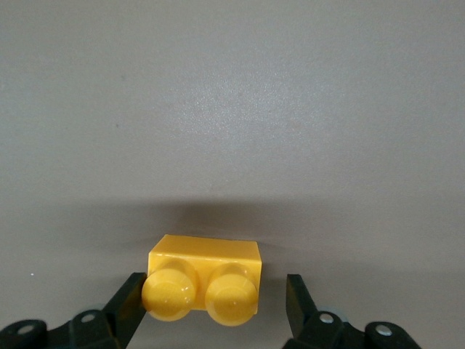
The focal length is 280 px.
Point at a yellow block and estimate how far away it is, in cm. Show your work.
Pixel: (211, 275)
Endpoints: (148, 276), (259, 285)
Span in the image = √((259 - 148)² + (285 - 276)²) = 111 px
Physical span ≈ 5.8 cm
Depth = focal length · physical span / span in the image = 280 · 5.8 / 111 = 14.6 cm
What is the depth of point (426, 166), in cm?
18.7
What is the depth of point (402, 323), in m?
0.192
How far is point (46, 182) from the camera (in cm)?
18.2
